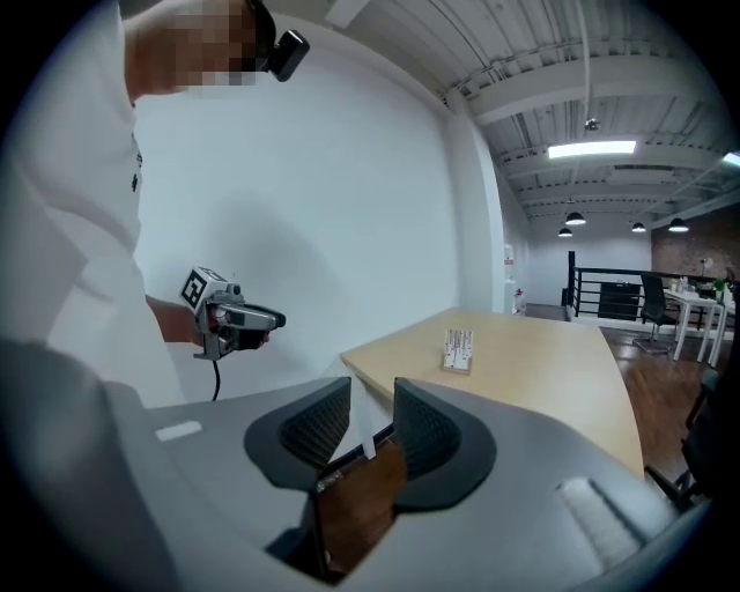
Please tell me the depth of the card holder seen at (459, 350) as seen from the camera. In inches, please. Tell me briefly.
The distance between the lens and the card holder seen at (459, 350) is 20.2in.
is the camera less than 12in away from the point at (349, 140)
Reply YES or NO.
NO
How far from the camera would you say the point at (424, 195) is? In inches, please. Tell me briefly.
The depth of the point at (424, 195) is 41.2in.
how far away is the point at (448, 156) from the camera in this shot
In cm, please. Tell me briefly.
The camera sees the point at (448, 156) at a depth of 123.7cm.
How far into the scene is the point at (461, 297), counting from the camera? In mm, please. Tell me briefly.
In camera coordinates, the point at (461, 297) has a depth of 1405mm.
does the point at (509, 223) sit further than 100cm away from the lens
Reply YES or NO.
YES
